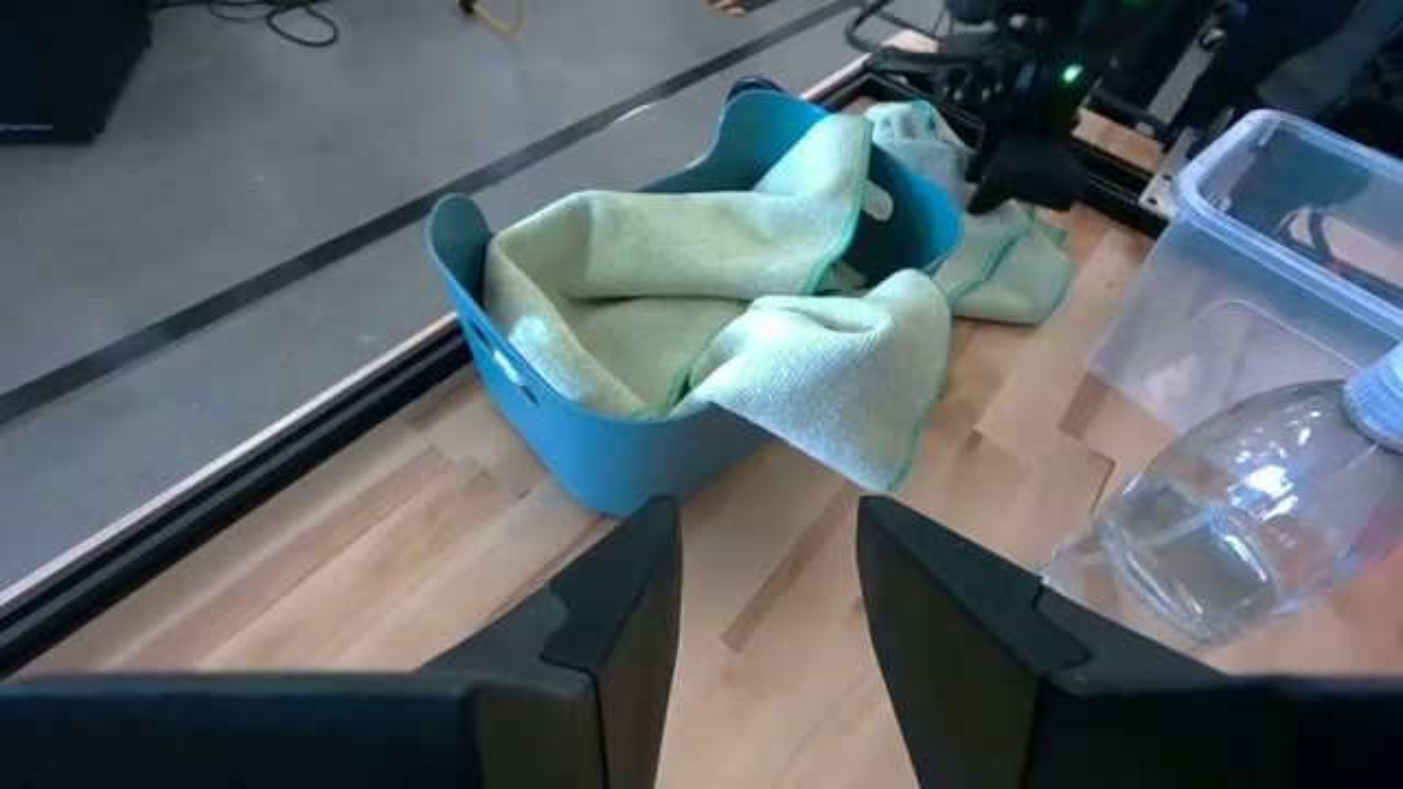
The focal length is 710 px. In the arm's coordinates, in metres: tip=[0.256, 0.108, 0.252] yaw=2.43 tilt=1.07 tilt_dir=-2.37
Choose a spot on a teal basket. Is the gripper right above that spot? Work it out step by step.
Teal basket: at (621, 461)
Where the gripper would land: below the picture
Gap right in the picture ≈ -0.025 m
Gap up in the picture ≈ 0.135 m
Picture right, in the arm's axes = (cos(yaw), sin(yaw)) = (cos(2.43), sin(2.43)) = (-0.757, 0.653)
Picture up, in the arm's axes = (-sin(yaw), cos(yaw)) = (-0.653, -0.757)
Move = gap right × picture right + gap up × picture up = -0.025 × (-0.757, 0.653) + 0.135 × (-0.653, -0.757) = (-0.069, -0.119) m
Goal = tip + move = (0.256, 0.108) + (-0.069, -0.119) = (0.187, -0.011) m
Distance to move = √((-0.069)² + (-0.119)²) = 0.138 m
Lined up (within 0.02 m)? 0.138 ≥ 0.02, so no
